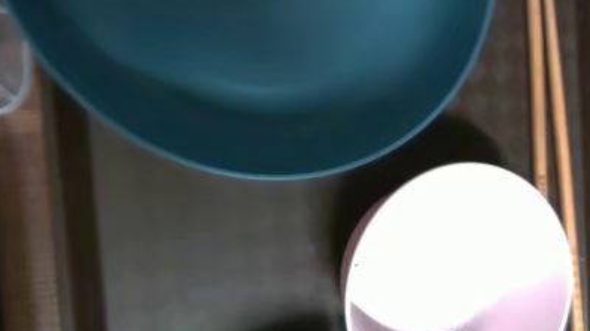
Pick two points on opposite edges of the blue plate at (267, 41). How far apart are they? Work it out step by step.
Actual size ≈ 17.7 cm
Edge pixels: (36, 49), (479, 49)
Apparent size = 479 - 36 = 443 px
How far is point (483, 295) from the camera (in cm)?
26.5
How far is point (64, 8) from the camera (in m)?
0.195
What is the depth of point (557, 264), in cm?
25.1
